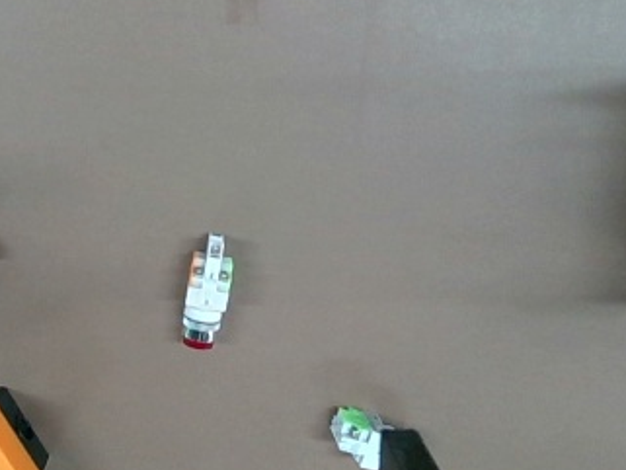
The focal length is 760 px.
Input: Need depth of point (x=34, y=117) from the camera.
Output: Point (x=34, y=117) sits about 53.1 cm away.
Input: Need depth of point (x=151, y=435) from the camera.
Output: Point (x=151, y=435) sits about 60.0 cm away.
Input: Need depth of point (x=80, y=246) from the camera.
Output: Point (x=80, y=246) sits about 55.8 cm away.
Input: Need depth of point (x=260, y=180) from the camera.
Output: Point (x=260, y=180) sits about 56.8 cm away.
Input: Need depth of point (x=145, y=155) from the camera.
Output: Point (x=145, y=155) sits about 55.0 cm away.
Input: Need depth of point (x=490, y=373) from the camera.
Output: Point (x=490, y=373) sits about 63.1 cm away.
